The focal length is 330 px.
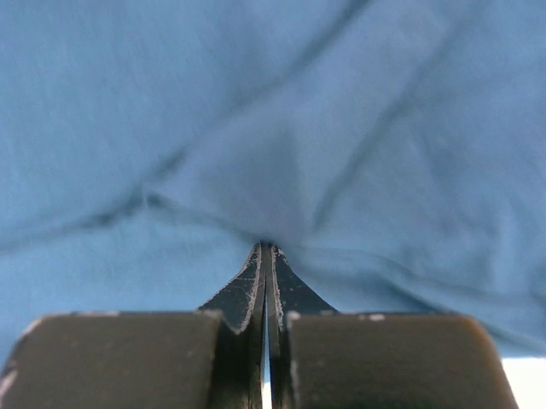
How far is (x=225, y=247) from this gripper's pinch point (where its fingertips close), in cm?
2.8

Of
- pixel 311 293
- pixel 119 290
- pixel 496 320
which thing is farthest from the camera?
pixel 119 290

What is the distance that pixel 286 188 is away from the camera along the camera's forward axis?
0.517ft

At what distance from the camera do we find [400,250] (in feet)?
0.518

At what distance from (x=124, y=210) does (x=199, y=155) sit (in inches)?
1.91

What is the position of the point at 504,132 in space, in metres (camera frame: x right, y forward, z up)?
(0.115, 0.162, 0.036)

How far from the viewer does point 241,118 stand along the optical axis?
0.525ft

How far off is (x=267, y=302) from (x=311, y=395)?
6.0 centimetres

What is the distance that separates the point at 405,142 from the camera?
16.2 centimetres

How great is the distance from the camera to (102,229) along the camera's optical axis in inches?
6.71

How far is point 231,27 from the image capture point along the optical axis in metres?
0.157

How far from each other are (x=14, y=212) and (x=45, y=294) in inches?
1.83

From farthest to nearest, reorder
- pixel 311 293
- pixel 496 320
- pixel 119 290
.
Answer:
1. pixel 119 290
2. pixel 496 320
3. pixel 311 293

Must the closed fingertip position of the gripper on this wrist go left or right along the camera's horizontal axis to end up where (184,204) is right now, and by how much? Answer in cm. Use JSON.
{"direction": "left", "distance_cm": 4.0}

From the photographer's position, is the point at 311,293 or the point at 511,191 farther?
the point at 511,191

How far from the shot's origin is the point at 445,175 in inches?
6.35

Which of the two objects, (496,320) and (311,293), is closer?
(311,293)

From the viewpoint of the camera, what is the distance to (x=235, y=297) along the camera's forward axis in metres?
0.087

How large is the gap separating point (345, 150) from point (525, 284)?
0.344 ft

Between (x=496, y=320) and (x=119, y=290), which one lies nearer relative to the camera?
(x=496, y=320)

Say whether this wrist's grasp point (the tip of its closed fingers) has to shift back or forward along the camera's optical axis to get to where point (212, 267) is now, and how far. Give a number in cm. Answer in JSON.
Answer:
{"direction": "forward", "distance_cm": 2.1}

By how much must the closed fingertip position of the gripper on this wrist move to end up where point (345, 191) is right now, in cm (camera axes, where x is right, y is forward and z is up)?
(3.7, 1.1, 2.7)

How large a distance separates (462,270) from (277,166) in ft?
0.329

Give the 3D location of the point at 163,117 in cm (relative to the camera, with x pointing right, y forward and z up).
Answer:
(-5.3, 16.3, 4.3)

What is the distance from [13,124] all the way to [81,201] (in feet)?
0.160

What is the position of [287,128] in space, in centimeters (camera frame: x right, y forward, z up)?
(0.8, 15.6, 3.6)

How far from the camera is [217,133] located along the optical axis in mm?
162
